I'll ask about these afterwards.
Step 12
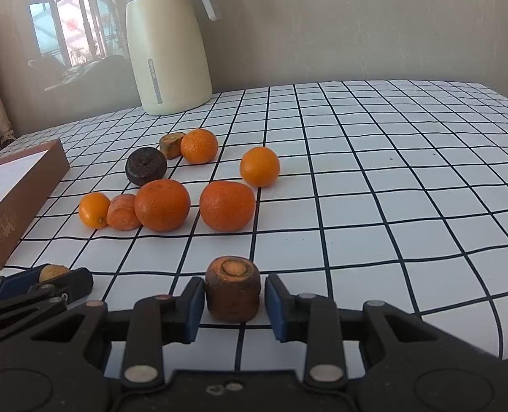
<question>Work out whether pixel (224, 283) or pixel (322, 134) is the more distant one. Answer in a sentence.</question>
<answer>The farther one is pixel (322, 134).</answer>
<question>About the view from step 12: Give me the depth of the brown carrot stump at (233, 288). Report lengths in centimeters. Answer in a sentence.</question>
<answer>It's 13.5 centimeters away.</answer>
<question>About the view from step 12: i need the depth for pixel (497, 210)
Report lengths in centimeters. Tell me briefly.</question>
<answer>Approximately 19.8 centimeters.</answer>
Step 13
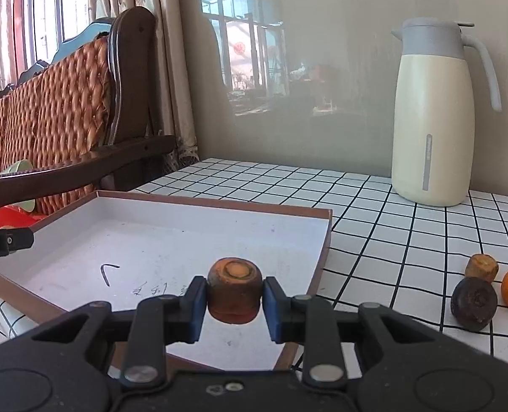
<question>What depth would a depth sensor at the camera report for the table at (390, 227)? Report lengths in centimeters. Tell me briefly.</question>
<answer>Depth: 36.7 centimeters.</answer>
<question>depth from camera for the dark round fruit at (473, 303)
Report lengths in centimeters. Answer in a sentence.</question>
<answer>The depth is 19.1 centimeters.</answer>
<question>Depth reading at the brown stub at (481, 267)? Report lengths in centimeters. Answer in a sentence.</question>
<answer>I'd estimate 23.2 centimeters.</answer>
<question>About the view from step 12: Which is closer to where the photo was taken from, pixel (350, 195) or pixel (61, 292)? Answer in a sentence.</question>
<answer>Pixel (61, 292) is the nearer one.</answer>
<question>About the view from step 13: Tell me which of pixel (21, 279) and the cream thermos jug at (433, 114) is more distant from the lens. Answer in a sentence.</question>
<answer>My answer is the cream thermos jug at (433, 114).</answer>
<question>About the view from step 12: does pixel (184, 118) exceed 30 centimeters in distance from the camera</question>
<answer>yes</answer>
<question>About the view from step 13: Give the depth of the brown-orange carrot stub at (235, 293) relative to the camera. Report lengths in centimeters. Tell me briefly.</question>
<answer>Estimated at 13.1 centimeters.</answer>
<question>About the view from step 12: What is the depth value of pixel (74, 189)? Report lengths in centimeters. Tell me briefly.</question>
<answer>33.0 centimeters, roughly.</answer>
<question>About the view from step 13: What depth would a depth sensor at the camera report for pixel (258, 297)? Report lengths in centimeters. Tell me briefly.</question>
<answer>About 13.3 centimeters from the camera.</answer>
